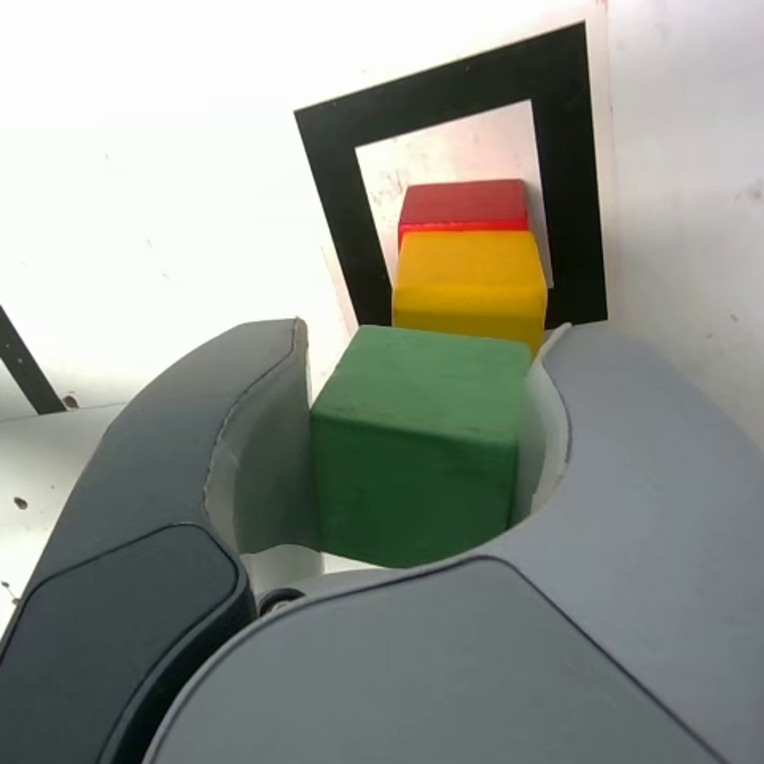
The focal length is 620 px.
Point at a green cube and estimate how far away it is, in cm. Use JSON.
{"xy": [390, 425], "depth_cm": 11.0}
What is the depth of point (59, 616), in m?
0.07
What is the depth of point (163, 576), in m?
0.07
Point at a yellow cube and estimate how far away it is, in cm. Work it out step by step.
Pixel: (463, 282)
Edge pixels: (398, 273), (546, 295)
Size in the image = √((546 − 398)² + (295 − 273)²) = 150 px
True size ≈ 4.0 cm
Distance from the camera = focal length × true size / size in the image = 620 × 4.0 / 150 = 16.5 cm
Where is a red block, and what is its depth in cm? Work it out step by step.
Pixel: (478, 206)
Edge pixels: (400, 216), (524, 201)
Size in the image = √((524 − 400)² + (216 − 201)²) = 125 px
True size ≈ 4.0 cm
Distance from the camera = focal length × true size / size in the image = 620 × 4.0 / 125 = 19.8 cm
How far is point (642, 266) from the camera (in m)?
0.23
